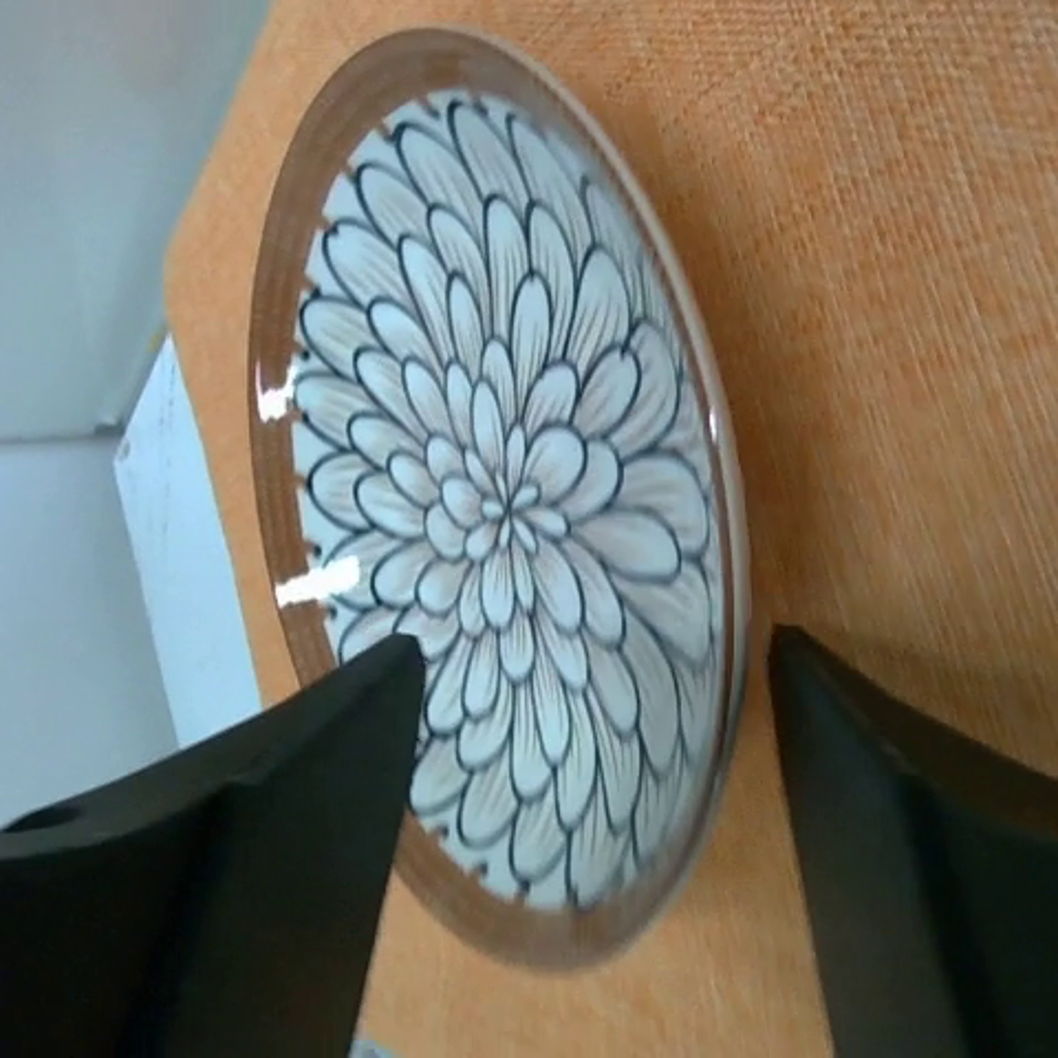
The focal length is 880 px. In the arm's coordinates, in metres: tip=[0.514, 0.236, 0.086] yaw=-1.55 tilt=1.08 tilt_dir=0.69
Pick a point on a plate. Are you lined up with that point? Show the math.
Plate: pixel (497, 472)
Where the gripper would land if it went straight down: (700, 626)
Offset right in the image ≈ -0.075 m
Offset up in the image ≈ 0.028 m
Image right, in the arm's axes = (cos(yaw), sin(yaw)) = (cos(-1.55), sin(-1.55)) = (0.021, -1.000)
Image up, in the arm's axes = (-sin(yaw), cos(yaw)) = (1.000, 0.021)
Move = offset right × image right + offset up × image up = -0.075 × (0.021, -1.000) + 0.028 × (1.000, 0.021) = (0.026, 0.076) m
Target = tip + move = (0.514, 0.236) + (0.026, 0.076) = (0.540, 0.312) m
Distance to move = √(0.026² + 0.076²) = 0.080 m
Lined up (within 0.02 m)? 0.080 ≥ 0.02, so no
